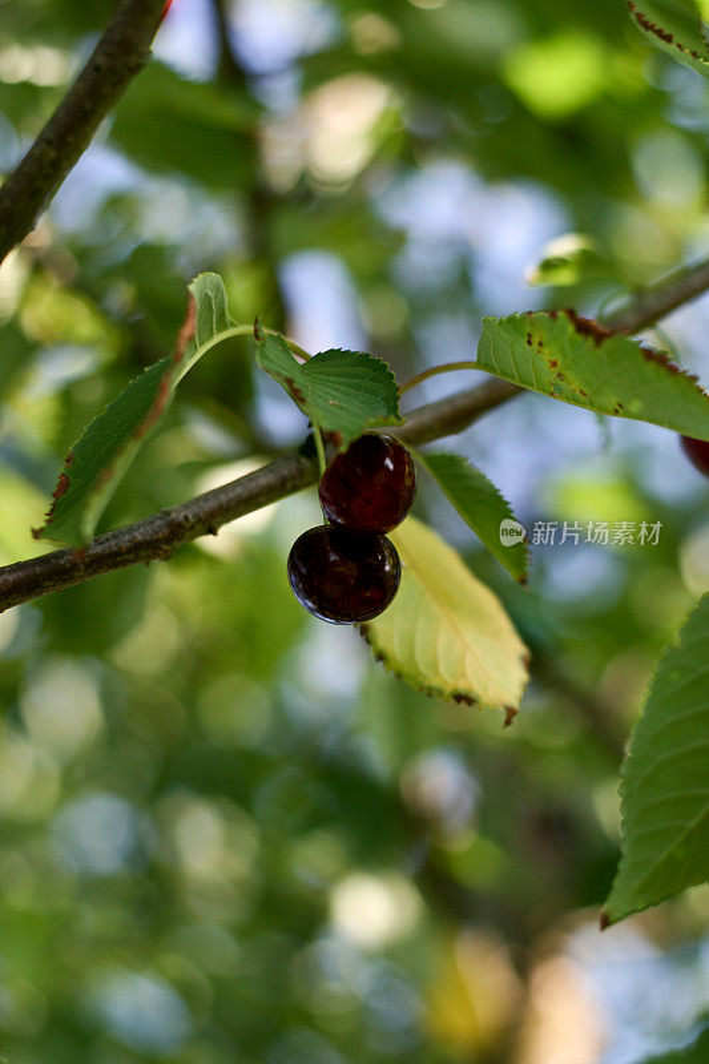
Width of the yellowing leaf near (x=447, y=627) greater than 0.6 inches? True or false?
true
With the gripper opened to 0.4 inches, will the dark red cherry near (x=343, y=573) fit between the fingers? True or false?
false
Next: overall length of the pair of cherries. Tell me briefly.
close to 1.5 inches
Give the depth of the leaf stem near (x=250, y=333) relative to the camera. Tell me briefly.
Roughly 10.2 inches.
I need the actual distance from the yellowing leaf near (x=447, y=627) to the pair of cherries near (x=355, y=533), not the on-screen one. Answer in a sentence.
My estimate is 2.0 inches.
